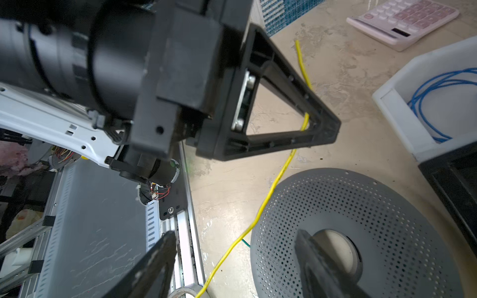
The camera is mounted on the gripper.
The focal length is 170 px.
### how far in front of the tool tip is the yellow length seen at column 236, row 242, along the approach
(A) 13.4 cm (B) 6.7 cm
A

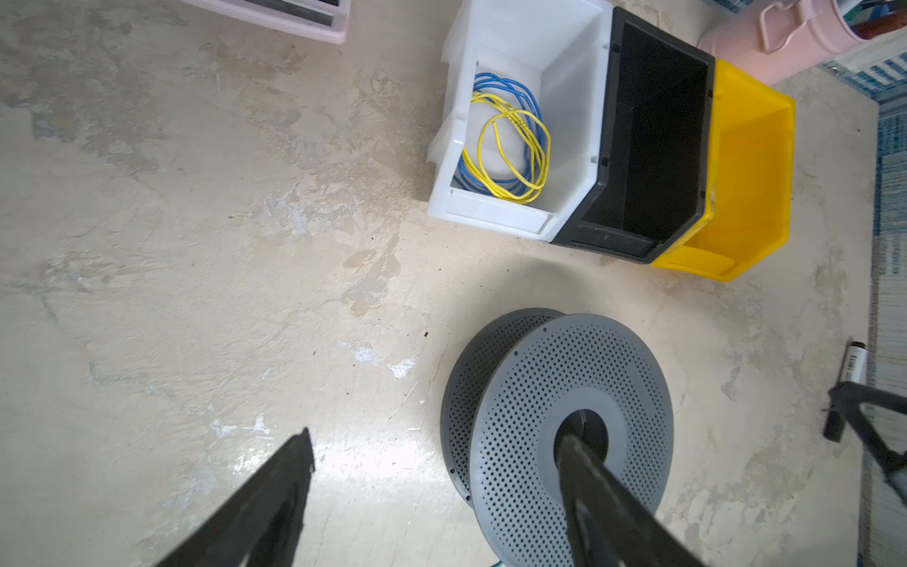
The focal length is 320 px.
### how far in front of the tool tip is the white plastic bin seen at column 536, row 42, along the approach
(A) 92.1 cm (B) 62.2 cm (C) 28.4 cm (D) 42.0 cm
C

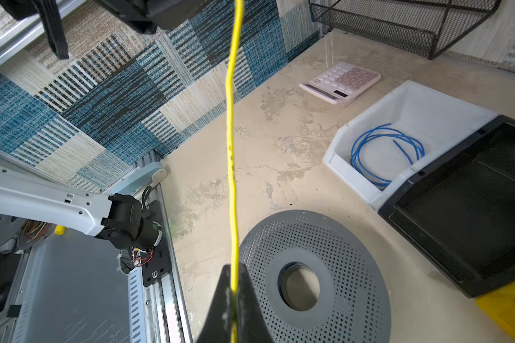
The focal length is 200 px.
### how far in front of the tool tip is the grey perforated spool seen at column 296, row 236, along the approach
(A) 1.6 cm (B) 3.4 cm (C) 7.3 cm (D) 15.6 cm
D

